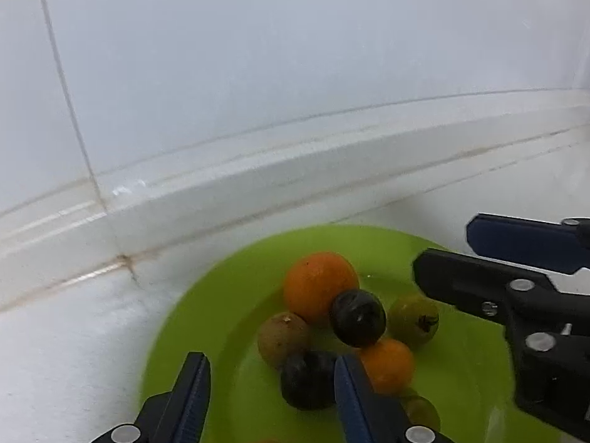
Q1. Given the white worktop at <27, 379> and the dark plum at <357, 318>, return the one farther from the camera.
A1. The white worktop

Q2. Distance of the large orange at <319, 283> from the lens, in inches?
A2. ~7.5 inches

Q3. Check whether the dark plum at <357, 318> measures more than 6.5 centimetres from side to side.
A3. Nope

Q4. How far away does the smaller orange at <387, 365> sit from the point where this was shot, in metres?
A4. ~0.166 metres

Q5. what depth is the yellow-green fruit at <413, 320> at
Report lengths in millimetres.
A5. ~187 millimetres

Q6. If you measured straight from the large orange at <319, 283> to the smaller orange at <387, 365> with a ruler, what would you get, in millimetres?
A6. ~53 millimetres

